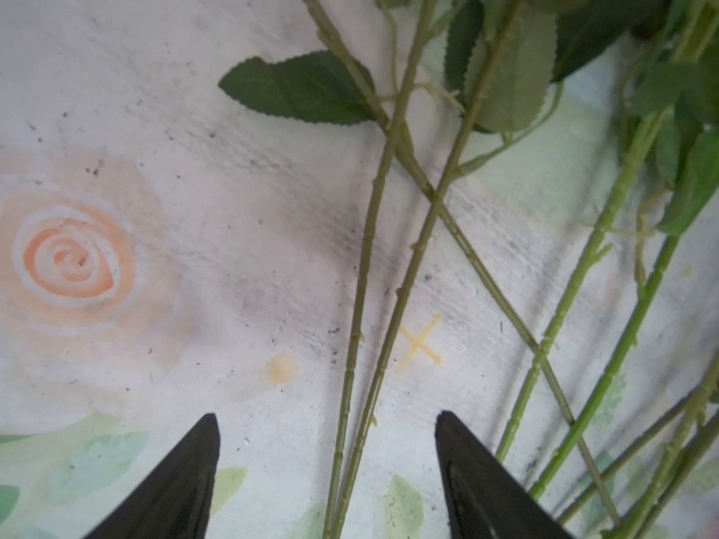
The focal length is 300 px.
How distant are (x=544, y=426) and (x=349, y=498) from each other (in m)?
0.118

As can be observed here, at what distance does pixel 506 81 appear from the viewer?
0.118m

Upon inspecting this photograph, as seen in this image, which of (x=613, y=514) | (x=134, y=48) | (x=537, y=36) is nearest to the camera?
(x=134, y=48)

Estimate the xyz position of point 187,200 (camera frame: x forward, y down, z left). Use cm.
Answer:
(10.1, -2.3, 6.1)

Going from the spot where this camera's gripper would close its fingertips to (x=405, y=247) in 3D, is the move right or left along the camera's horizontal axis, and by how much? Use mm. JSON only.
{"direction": "right", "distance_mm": 28}

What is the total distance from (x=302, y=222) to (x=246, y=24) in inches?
2.59

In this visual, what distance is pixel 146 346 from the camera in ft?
0.346

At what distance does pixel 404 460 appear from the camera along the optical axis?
0.159 meters

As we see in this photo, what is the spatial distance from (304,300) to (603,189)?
16.0 centimetres

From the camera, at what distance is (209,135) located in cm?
10.0

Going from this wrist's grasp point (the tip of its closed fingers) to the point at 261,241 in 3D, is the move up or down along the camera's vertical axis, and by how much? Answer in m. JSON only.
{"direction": "up", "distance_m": 0.058}

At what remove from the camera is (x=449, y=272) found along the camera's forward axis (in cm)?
14.4

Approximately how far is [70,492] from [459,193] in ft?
0.630

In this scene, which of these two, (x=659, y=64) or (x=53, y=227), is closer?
(x=53, y=227)

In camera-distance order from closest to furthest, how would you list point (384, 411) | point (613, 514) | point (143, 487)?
point (143, 487) → point (384, 411) → point (613, 514)

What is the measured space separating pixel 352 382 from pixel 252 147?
99 mm

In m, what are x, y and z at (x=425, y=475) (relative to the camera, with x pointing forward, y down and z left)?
(0.165, 0.101, -0.034)

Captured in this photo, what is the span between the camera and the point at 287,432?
0.435 ft

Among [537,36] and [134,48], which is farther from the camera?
[537,36]

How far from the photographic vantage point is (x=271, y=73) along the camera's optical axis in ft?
0.318

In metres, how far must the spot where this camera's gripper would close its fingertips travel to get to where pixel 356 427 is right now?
0.054

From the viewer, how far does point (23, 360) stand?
0.304 ft

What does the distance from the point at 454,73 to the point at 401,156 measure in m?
0.037

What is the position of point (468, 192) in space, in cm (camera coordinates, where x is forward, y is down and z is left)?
(14.1, -3.3, -4.8)

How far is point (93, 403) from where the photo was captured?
0.103m

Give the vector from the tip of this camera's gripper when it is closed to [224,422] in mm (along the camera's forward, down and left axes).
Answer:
(25, 11, 47)

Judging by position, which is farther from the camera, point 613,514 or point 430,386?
point 613,514
